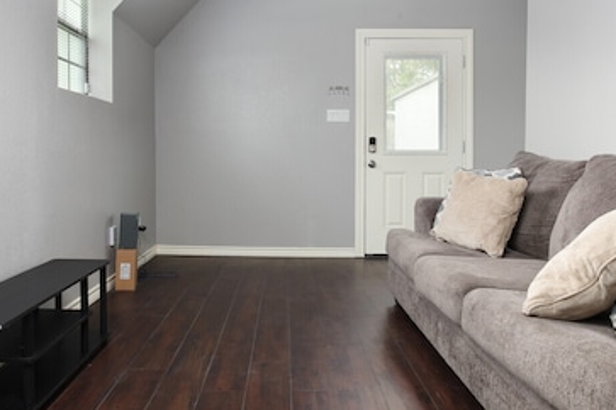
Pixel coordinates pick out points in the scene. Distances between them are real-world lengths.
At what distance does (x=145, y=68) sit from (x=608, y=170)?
145 inches

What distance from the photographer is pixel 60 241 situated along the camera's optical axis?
2.89 metres

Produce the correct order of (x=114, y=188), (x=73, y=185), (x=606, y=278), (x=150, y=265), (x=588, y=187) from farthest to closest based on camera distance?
1. (x=150, y=265)
2. (x=114, y=188)
3. (x=73, y=185)
4. (x=588, y=187)
5. (x=606, y=278)

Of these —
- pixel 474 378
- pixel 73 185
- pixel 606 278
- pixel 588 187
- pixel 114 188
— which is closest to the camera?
pixel 606 278

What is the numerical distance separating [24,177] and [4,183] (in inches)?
7.7

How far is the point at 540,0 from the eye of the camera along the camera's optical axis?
3.72 metres

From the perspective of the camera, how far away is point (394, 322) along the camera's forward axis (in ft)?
10.5

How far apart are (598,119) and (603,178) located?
0.93 meters

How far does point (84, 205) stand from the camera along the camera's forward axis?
324 centimetres

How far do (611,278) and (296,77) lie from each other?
3797mm

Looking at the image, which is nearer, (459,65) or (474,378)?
(474,378)

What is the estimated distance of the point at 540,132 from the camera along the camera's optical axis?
3767 millimetres

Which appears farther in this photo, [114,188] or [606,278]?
[114,188]

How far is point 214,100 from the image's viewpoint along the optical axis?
5.01 metres

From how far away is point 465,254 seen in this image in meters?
2.88

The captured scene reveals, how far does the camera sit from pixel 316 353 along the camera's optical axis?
2.64 m

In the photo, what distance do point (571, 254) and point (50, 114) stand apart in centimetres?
249

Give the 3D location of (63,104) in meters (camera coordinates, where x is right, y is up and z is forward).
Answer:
(-1.42, 0.58, 2.90)

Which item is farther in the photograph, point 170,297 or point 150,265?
point 150,265

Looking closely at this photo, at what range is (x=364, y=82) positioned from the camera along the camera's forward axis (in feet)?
16.7

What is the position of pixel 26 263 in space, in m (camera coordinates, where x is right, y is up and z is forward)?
(-1.39, -0.29, 2.48)

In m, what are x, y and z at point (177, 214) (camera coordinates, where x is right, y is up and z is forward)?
(-1.29, -0.09, 5.07)

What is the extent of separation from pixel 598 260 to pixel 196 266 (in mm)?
3439
